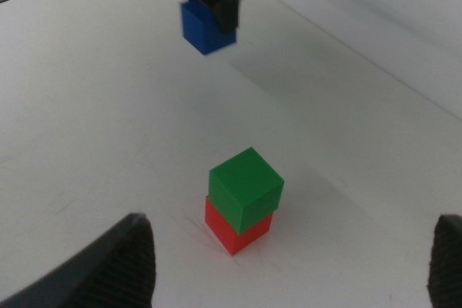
Estimate depth: the green cube at [245, 181]. (Unit: meters) Digits only.
0.425
Is the green cube at [245, 181] more than 0.11m in width? Answer yes or no.
No
Quick one: depth of the blue cube at [201, 31] (meters)? Digits only.
0.556
